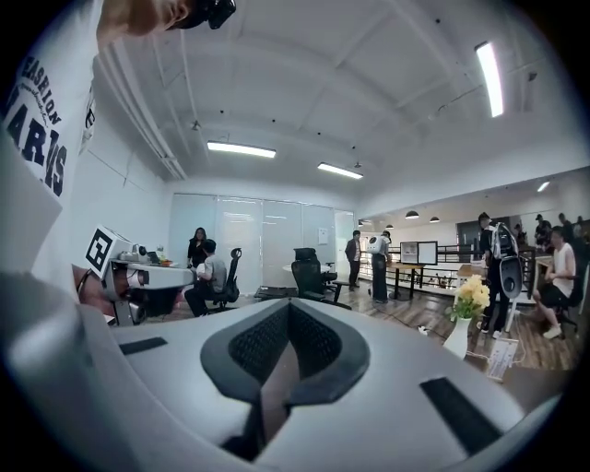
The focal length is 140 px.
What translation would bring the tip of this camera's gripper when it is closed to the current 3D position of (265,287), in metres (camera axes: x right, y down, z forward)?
(-0.653, 1.258, 3.068)

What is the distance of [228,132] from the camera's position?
2382 mm

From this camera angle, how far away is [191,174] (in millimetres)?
2726

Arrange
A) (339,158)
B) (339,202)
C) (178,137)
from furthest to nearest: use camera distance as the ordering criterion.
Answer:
(339,202), (339,158), (178,137)

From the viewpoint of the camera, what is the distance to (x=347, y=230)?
4.288 metres

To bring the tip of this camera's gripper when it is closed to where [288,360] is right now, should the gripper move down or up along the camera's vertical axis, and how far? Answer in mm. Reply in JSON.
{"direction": "down", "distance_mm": 445}

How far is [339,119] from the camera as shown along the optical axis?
90.47 inches

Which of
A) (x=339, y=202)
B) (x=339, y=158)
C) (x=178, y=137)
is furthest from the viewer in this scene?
(x=339, y=202)

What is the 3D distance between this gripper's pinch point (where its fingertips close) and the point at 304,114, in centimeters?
321.0

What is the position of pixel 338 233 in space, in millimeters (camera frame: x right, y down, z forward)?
(1390, 32, 4136)

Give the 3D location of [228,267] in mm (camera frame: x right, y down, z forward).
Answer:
(-1489, 804, 2952)

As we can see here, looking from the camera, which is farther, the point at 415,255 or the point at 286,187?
the point at 286,187

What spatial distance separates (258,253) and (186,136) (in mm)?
3169

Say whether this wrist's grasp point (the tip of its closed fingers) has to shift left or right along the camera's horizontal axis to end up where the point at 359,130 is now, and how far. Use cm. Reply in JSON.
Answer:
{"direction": "right", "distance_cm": 148.6}

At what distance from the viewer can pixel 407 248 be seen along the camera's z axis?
241.2cm

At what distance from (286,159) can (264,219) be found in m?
1.734

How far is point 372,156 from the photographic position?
10.790 feet

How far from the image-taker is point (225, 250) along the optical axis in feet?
9.744

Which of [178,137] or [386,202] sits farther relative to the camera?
[386,202]

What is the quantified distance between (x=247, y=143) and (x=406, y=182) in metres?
4.066

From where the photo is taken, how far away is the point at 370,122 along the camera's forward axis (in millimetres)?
2228

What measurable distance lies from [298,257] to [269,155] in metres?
1.893

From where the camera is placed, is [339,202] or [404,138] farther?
[339,202]

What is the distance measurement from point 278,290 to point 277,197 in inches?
90.01

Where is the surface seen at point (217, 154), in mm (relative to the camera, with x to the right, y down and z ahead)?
(-1911, -1962, 2958)

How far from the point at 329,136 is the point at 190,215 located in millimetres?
3668

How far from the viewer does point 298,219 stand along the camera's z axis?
3689mm
